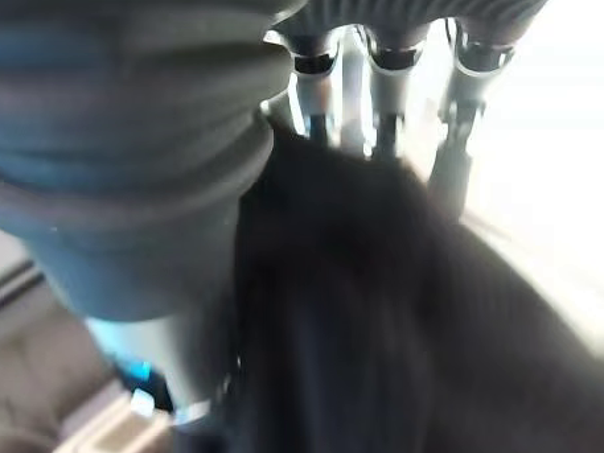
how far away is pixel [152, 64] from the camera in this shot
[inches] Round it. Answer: I'd estimate 2in.
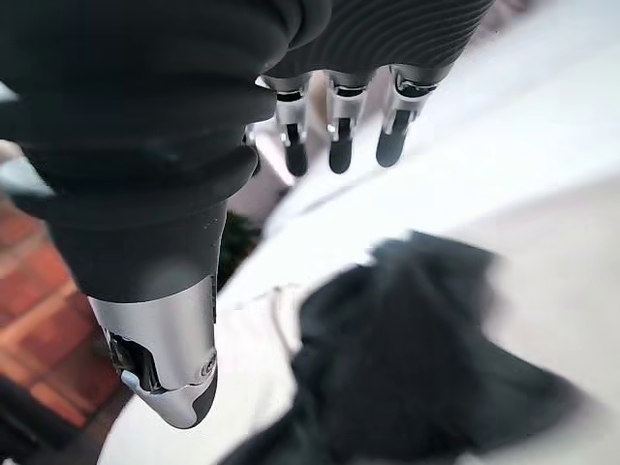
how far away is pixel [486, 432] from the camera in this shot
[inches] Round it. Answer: I'd estimate 8in.
